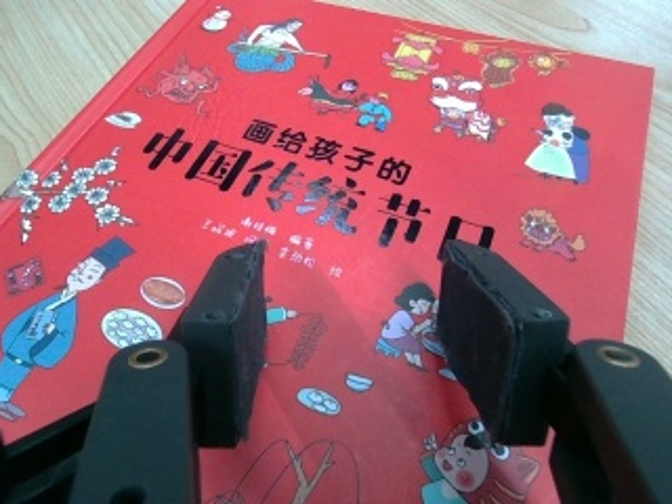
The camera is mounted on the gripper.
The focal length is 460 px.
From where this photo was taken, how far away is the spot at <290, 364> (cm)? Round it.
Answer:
11
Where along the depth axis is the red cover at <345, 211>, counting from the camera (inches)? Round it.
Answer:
5
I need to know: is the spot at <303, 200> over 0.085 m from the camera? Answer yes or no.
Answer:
yes
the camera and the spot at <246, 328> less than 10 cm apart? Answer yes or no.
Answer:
yes
